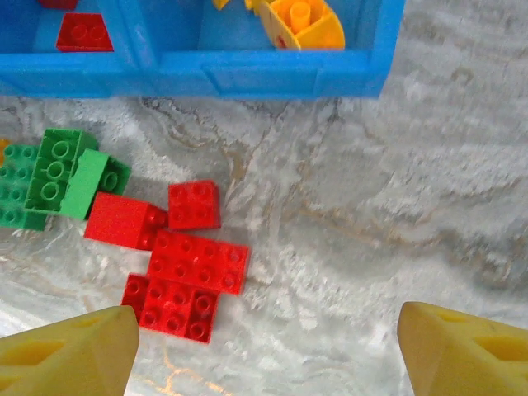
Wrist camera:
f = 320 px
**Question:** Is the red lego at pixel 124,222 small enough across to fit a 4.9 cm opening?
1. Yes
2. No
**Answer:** 1. Yes

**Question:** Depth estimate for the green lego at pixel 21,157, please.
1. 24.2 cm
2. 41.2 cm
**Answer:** 1. 24.2 cm

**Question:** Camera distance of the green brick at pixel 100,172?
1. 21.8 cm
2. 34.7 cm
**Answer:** 1. 21.8 cm

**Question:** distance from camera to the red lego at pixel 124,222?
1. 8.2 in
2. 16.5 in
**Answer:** 1. 8.2 in

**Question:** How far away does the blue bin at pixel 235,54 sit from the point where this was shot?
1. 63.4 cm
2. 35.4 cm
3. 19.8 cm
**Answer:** 3. 19.8 cm

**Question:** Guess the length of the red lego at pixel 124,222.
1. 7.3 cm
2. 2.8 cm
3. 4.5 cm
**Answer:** 3. 4.5 cm

